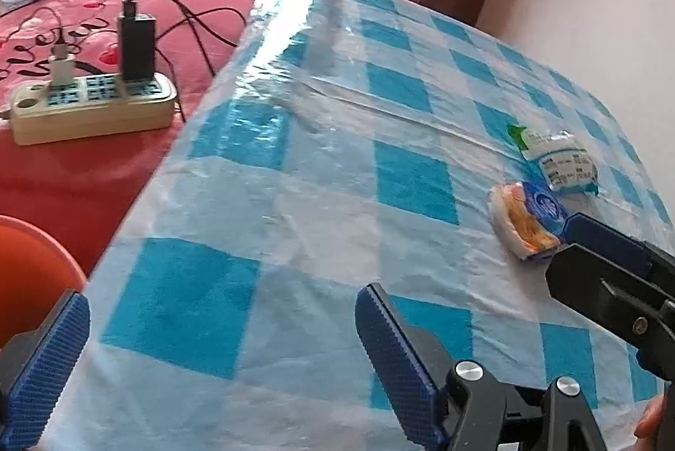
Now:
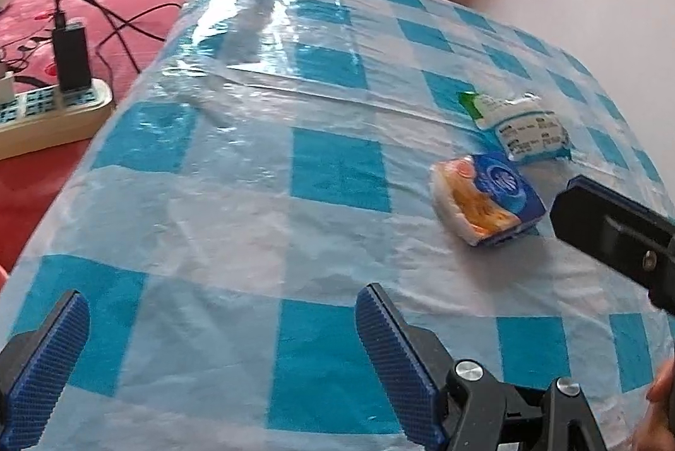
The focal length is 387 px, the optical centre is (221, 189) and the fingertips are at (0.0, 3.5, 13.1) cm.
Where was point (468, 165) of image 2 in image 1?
[520, 190]
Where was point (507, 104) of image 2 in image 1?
[549, 139]
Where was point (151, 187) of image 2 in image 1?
[256, 181]
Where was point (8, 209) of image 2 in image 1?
[64, 191]
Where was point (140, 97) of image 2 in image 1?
[230, 95]
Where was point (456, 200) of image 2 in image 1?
[511, 219]
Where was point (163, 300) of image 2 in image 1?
[277, 287]
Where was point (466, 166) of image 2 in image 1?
[518, 190]
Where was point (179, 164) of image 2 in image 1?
[280, 162]
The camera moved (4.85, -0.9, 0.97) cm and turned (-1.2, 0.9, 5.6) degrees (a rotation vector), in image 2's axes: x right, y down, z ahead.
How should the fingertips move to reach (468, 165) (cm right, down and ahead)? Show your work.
In image 1: (520, 190)
Lens distortion: too large to triangulate
Estimated depth: about 19.3 cm
Right of the camera: about 14.5 cm
Down from the camera: about -1.3 cm
Offset = (right, down, depth) - fingertips = (14.5, -1.3, 19.3) - (0.0, 3.5, 13.1) = (14.5, -4.8, 6.2) cm
Between the fingers? no
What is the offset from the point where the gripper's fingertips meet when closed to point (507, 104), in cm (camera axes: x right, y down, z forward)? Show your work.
In image 1: (549, 139)
Lens distortion: too large to triangulate
Estimated depth: about 22.4 cm
Right of the camera: about 21.2 cm
Down from the camera: about -6.3 cm
Offset = (right, down, depth) - fingertips = (21.2, -6.3, 22.4) - (0.0, 3.5, 13.1) = (21.2, -9.8, 9.3) cm
Between the fingers? no
